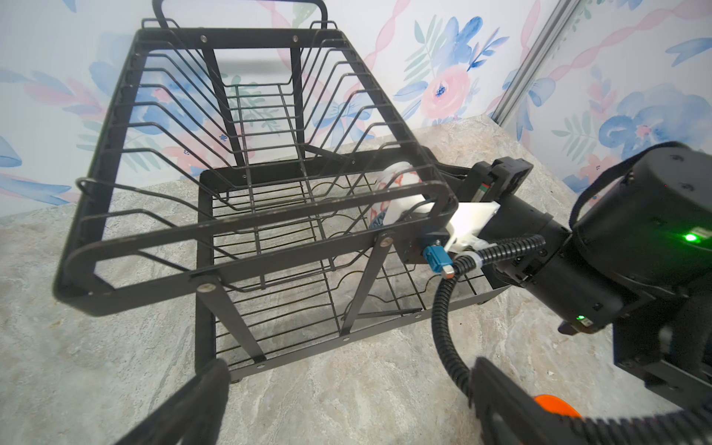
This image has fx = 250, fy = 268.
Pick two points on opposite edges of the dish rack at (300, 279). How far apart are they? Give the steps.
Physical size ≈ 22.3 cm
Opposite edges: (97, 144), (436, 230)
Apparent size = √((436 − 97)² + (230 − 144)²) = 350 px
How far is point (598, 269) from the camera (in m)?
0.17
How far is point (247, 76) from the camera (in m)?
0.40
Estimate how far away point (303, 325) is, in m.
0.34
